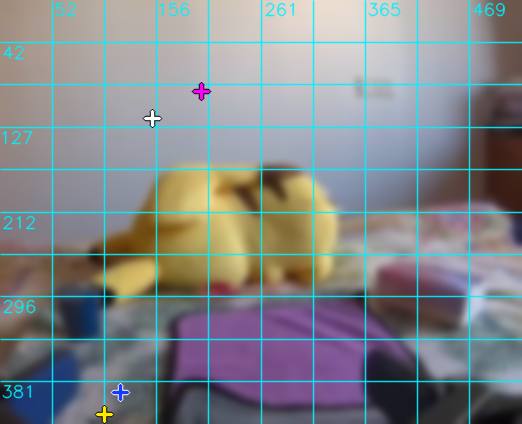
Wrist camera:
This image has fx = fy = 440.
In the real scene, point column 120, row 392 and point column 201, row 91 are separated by 1470 mm, point to point.
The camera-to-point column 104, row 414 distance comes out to 387 mm.
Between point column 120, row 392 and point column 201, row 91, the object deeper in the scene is point column 201, row 91.
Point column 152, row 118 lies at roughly 1721 mm from the camera.
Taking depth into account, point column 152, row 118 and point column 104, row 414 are 1483 mm apart.
